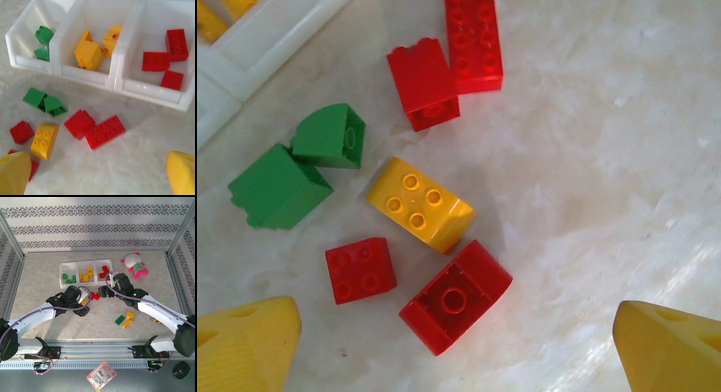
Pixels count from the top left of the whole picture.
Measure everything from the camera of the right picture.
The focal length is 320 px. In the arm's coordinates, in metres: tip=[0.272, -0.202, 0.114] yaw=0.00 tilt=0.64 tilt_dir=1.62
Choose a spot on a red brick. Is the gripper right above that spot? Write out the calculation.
Red brick: at (455, 298)
Going straight down, the gripper lands at: (461, 289)
Gap right in the image: about -0.003 m
Gap up in the image: about -0.005 m
Image right, in the arm's axes = (cos(yaw), sin(yaw)) = (cos(0.00), sin(0.00)) = (1.000, 0.000)
Image up, in the arm's axes = (-sin(yaw), cos(yaw)) = (0.000, 1.000)
Move = gap right * image right + gap up * image up = -0.003 * (1.000, 0.000) + (-0.005) * (0.000, 1.000) = (-0.003, -0.005) m
Target = tip + move = (0.272, -0.202) + (-0.003, -0.005) = (0.269, -0.207) m
Distance to move = sqrt((-0.003)^2 + (-0.005)^2) = 0.006 m
Lined up (within 0.02 m)? 0.006 < 0.02, so yes
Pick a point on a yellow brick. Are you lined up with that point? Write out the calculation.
Yellow brick: at (420, 205)
Going straight down, the gripper lands at: (461, 289)
Gap right in the image: about -0.023 m
Gap up in the image: about 0.045 m
Image right, in the arm's axes = (cos(yaw), sin(yaw)) = (cos(0.00), sin(0.00)) = (1.000, 0.000)
Image up, in the arm's axes = (-sin(yaw), cos(yaw)) = (0.000, 1.000)
Move = gap right * image right + gap up * image up = -0.023 * (1.000, 0.000) + 0.045 * (0.000, 1.000) = (-0.023, 0.045) m
Target = tip + move = (0.272, -0.202) + (-0.023, 0.045) = (0.249, -0.157) m
Distance to move = sqrt((-0.023)^2 + 0.045^2) = 0.051 m
Lined up (within 0.02 m)? 0.051 >= 0.02, so no
